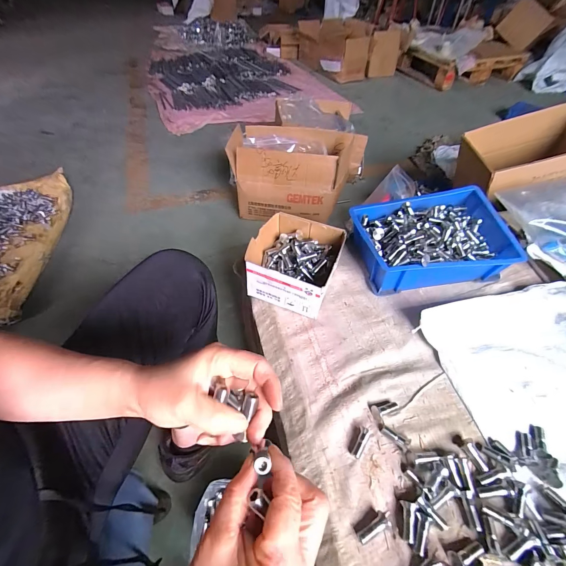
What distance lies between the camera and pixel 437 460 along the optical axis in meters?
0.362

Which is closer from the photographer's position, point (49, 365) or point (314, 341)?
point (49, 365)

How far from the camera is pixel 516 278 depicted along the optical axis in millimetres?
576

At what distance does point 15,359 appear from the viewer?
26.1 cm

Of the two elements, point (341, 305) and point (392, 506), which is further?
point (341, 305)

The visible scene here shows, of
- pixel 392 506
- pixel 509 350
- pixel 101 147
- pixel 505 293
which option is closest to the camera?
pixel 392 506

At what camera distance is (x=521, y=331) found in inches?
19.36

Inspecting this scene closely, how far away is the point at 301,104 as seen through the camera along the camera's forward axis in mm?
1200

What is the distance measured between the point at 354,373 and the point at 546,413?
0.256 meters

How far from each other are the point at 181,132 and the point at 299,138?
1037 mm

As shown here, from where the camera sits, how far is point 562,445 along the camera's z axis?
0.384 metres

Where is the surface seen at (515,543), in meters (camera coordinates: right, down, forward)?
(0.243, 0.272, 0.312)

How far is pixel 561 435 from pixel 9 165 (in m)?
2.196

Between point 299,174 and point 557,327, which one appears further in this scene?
point 299,174

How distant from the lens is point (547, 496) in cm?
34.4

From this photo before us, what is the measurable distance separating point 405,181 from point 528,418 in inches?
32.87

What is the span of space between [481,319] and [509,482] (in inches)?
9.30

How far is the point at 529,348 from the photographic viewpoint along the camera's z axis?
0.473m

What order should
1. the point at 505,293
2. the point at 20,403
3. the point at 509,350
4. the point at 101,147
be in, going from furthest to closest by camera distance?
1. the point at 101,147
2. the point at 505,293
3. the point at 509,350
4. the point at 20,403

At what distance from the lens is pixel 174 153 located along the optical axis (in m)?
1.573

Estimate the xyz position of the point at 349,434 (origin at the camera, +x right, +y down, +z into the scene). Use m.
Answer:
(0.086, 0.195, 0.385)

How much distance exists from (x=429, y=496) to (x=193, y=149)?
169.4cm

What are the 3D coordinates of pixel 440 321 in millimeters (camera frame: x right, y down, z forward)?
(250, 61, 475)
